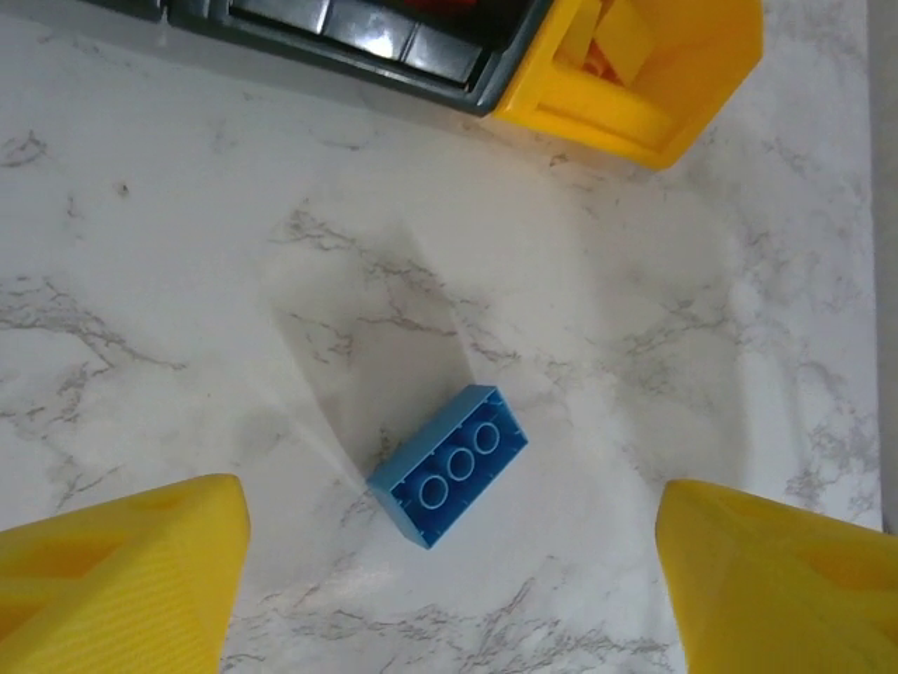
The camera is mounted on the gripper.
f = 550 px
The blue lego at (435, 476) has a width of 0.035 m.
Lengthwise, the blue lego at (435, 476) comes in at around 0.066 m.
